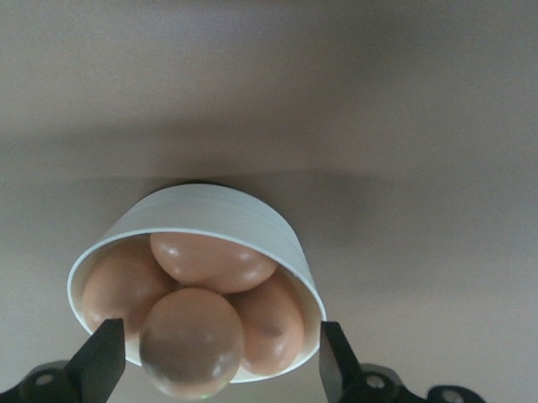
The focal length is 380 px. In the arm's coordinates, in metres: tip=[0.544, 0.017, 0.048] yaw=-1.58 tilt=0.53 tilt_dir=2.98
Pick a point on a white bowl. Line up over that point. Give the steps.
White bowl: pixel (218, 215)
Where the gripper would land: (225, 333)
Error right in the image ≈ -0.003 m
Error up in the image ≈ 0.049 m
Image right, in the arm's axes = (cos(yaw), sin(yaw)) = (cos(-1.58), sin(-1.58)) = (-0.009, -1.000)
Image up, in the arm's axes = (-sin(yaw), cos(yaw)) = (1.000, -0.009)
Move = error right × image right + error up × image up = -0.003 × (-0.009, -1.000) + 0.049 × (1.000, -0.009) = (0.049, 0.003) m
Goal = tip + move = (0.544, 0.017) + (0.049, 0.003) = (0.593, 0.020) m
Distance to move = √(0.049² + 0.003²) = 0.049 m
Lined up to begin with (within 0.02 m)? 0.049 ≥ 0.02, so no
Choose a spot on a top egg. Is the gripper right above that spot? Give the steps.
Top egg: pixel (192, 343)
Where the gripper would land: (225, 333)
Error right in the image ≈ -0.009 m
Error up in the image ≈ 0.018 m (as if seen from straight overhead; perspective puts the point's pixel below the landing spot)
Image right, in the arm's axes = (cos(yaw), sin(yaw)) = (cos(-1.58), sin(-1.58)) = (-0.009, -1.000)
Image up, in the arm's axes = (-sin(yaw), cos(yaw)) = (1.000, -0.009)
Move = error right × image right + error up × image up = -0.009 × (-0.009, -1.000) + 0.018 × (1.000, -0.009) = (0.018, 0.009) m
Goal = tip + move = (0.544, 0.017) + (0.018, 0.009) = (0.562, 0.026) m
Distance to move = √(0.018² + 0.009²) = 0.02012 m
Lined up (within 0.02 m)? 0.02012 ≥ 0.02, so no
